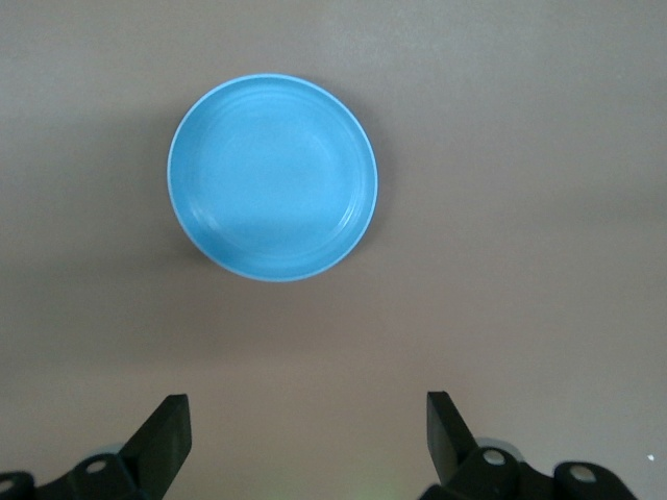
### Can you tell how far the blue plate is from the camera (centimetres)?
~39.4 cm.

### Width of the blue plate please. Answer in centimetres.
~19.4 cm.

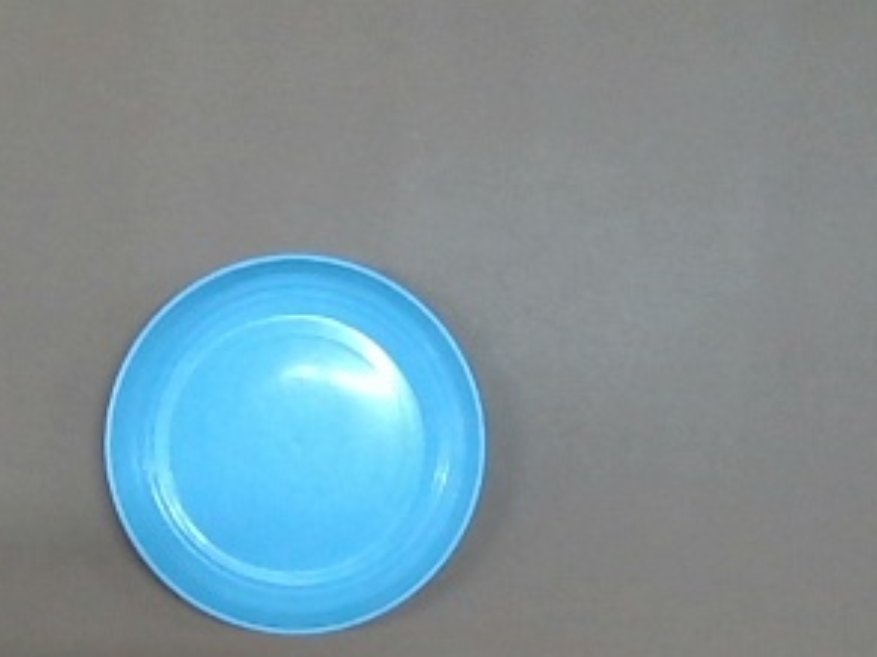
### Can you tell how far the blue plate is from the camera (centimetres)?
~61.5 cm.

